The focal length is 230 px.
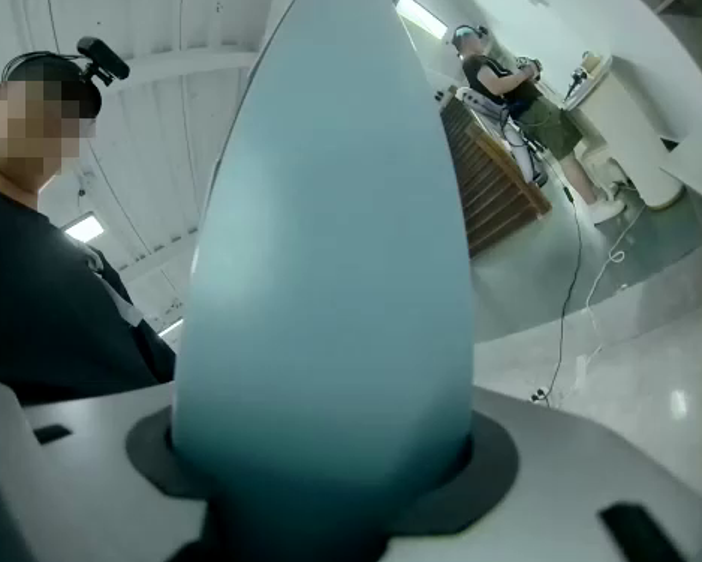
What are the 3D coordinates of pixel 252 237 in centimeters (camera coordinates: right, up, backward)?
(-3.2, 1.4, -6.7)

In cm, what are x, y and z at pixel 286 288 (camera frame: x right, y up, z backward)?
(-1.9, -0.2, -6.7)

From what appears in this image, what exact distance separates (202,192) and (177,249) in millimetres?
896

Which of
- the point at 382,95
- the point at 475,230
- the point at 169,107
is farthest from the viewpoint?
the point at 475,230

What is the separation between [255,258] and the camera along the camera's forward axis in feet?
0.217

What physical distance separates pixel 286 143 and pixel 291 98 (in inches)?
1.19

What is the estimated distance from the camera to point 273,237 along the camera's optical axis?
2.70 inches

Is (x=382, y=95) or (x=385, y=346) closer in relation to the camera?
(x=385, y=346)

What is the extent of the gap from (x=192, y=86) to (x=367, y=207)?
6.775 ft

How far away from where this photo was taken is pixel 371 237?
0.076m

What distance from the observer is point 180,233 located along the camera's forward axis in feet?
7.318

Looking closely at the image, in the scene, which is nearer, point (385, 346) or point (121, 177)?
point (385, 346)

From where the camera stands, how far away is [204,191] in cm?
204.3

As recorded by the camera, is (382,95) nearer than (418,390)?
No

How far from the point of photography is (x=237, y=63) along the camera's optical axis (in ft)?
3.189

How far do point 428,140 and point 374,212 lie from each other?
0.169 ft

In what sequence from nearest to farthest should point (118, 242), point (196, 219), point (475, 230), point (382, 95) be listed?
point (382, 95) < point (118, 242) < point (196, 219) < point (475, 230)

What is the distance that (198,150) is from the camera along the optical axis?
5.179ft

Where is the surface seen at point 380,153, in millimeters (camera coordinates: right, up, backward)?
(13, 52, -84)

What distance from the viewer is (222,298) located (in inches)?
2.45

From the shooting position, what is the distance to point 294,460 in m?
0.059

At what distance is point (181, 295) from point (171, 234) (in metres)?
1.856

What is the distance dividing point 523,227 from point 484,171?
1058 millimetres
